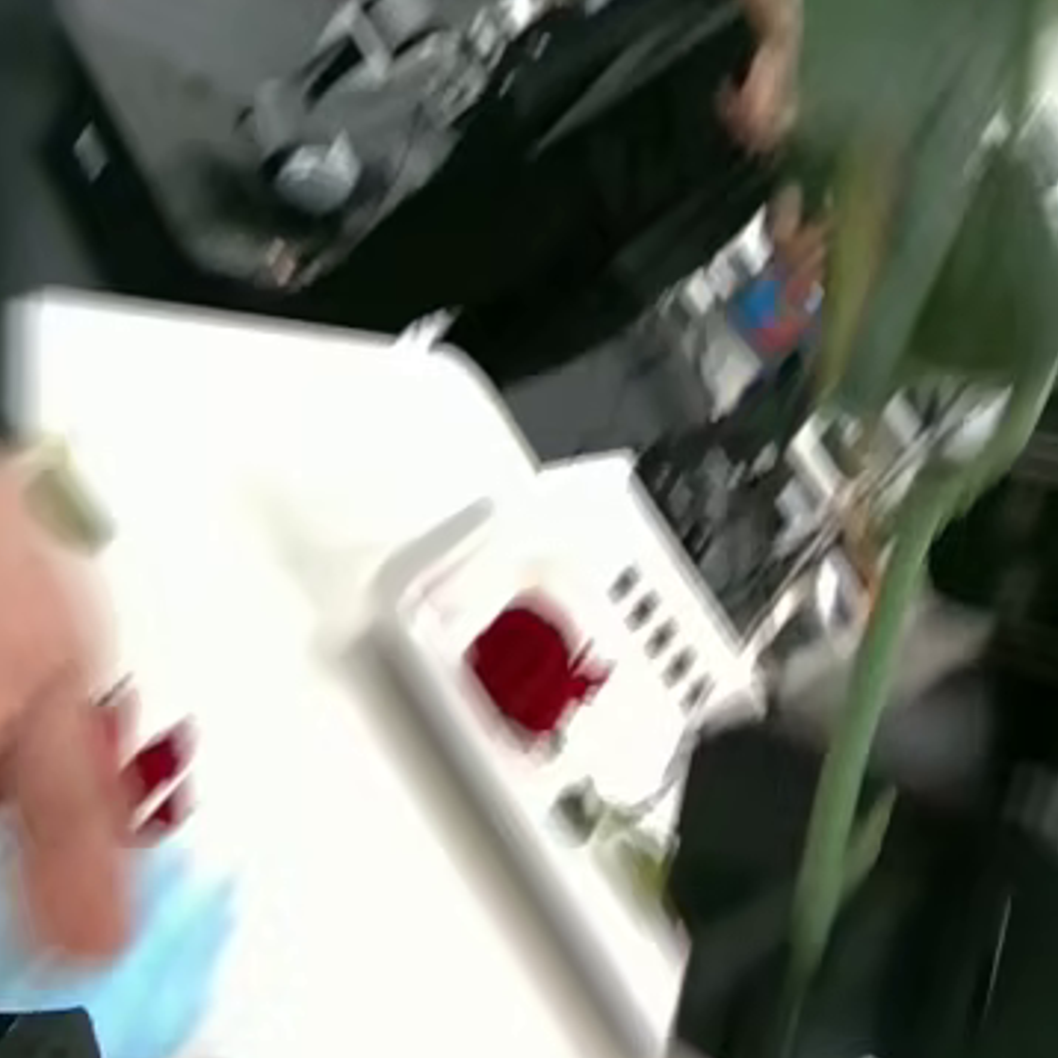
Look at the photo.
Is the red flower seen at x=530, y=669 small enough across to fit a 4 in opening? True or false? True
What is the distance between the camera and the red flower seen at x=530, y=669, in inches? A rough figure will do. 27 in
